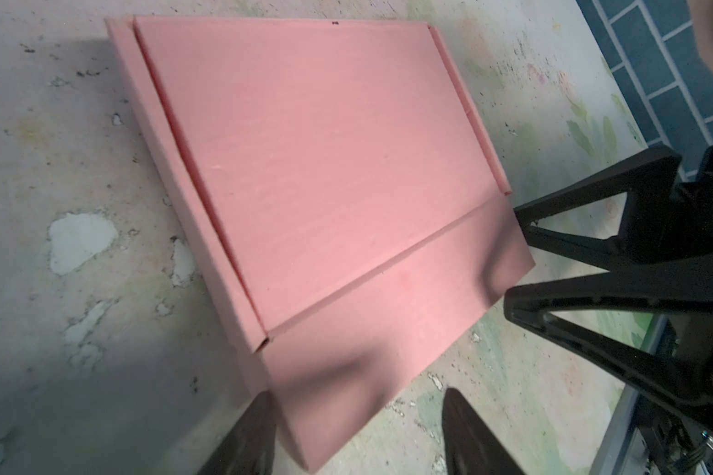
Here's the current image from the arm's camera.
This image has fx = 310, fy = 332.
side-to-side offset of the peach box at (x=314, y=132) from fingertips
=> left 0.015 m
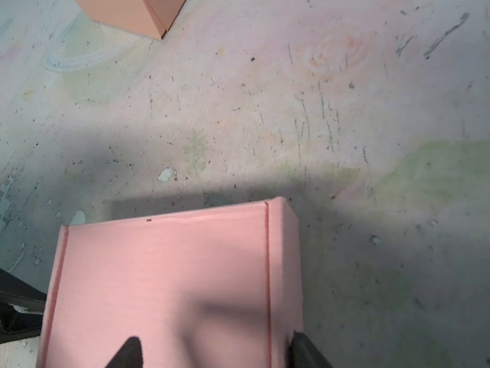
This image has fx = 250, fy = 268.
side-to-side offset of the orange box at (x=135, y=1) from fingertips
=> left 0.064 m
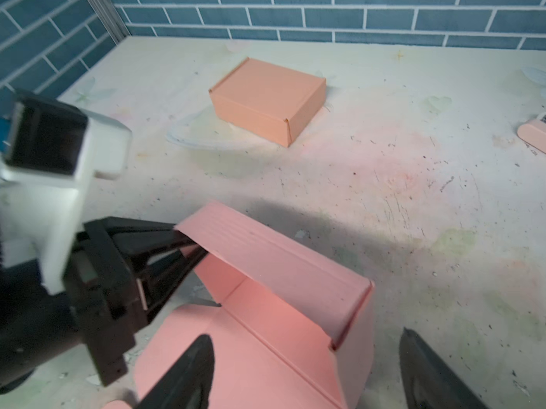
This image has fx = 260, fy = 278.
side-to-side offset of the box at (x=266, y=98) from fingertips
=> left 0.049 m
